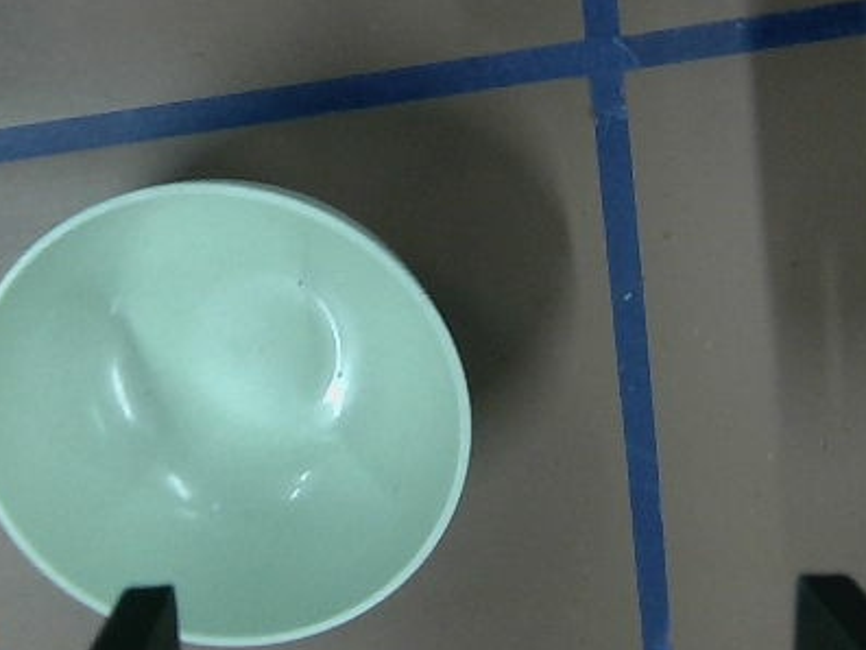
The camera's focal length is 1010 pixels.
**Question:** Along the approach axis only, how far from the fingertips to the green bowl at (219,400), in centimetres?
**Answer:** ~16.3 cm

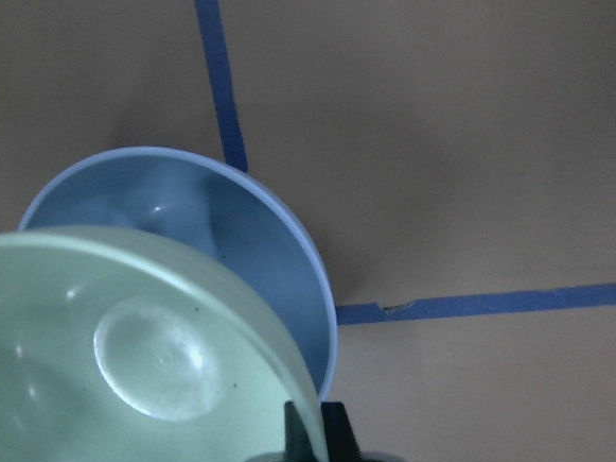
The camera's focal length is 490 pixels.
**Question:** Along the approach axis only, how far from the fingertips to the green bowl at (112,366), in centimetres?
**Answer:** ~3.8 cm

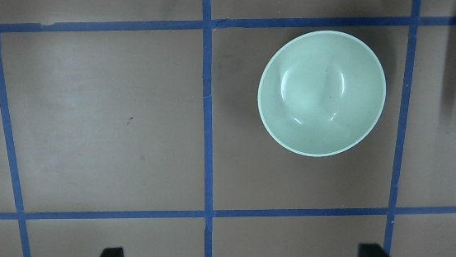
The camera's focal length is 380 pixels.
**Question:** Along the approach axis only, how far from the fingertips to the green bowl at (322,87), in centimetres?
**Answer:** ~30.3 cm

